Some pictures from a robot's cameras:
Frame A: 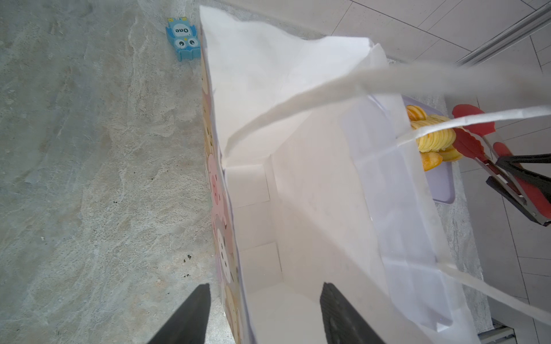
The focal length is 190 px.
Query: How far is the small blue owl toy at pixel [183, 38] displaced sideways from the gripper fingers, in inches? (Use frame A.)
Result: 5.8 inches left.
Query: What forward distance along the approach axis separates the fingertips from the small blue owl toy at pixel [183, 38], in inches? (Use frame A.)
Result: About 14.2 inches.
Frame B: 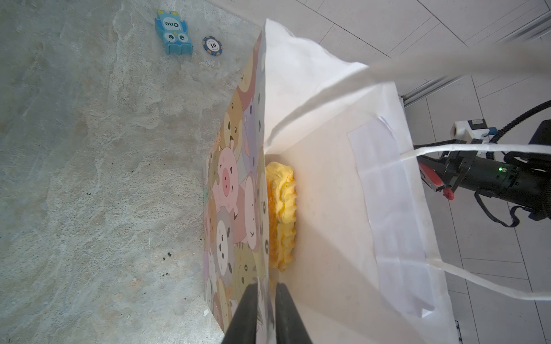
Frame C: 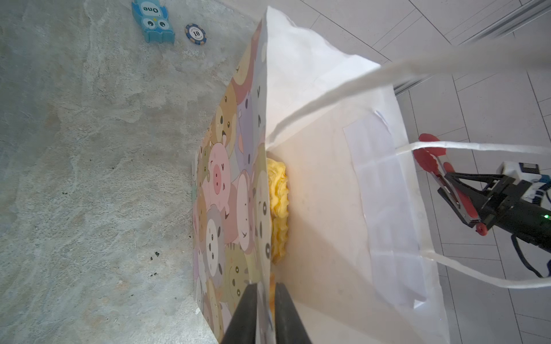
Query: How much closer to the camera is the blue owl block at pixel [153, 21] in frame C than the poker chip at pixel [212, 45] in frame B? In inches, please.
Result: 2.7 inches.
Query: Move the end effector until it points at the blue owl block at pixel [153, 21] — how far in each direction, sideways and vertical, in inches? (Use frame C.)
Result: 7.5 inches left / 6.5 inches up.
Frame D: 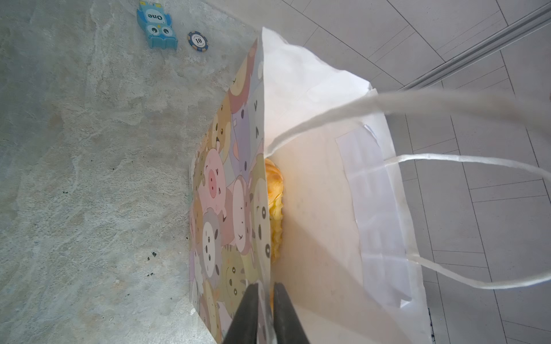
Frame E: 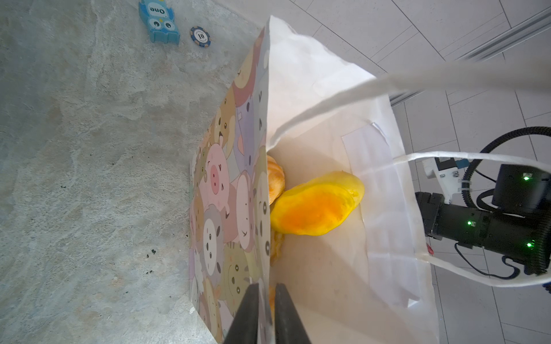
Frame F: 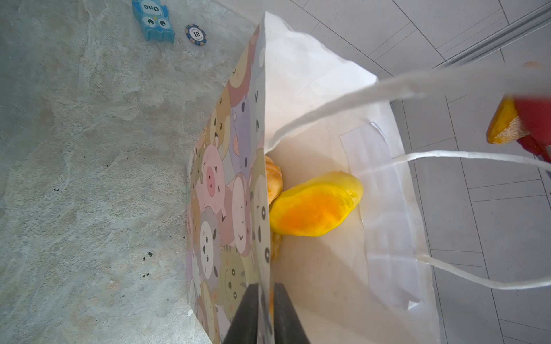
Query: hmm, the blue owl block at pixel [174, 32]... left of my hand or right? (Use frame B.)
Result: Left.
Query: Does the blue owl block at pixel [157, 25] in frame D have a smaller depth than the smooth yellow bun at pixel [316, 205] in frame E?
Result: No.
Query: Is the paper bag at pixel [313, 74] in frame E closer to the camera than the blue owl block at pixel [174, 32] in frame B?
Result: Yes.
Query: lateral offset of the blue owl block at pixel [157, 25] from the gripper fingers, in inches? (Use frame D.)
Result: 7.5 inches left.
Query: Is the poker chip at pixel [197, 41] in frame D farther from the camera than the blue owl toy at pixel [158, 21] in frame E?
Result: Yes.
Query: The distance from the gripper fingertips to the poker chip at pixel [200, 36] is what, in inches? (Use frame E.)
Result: About 17.5 inches.
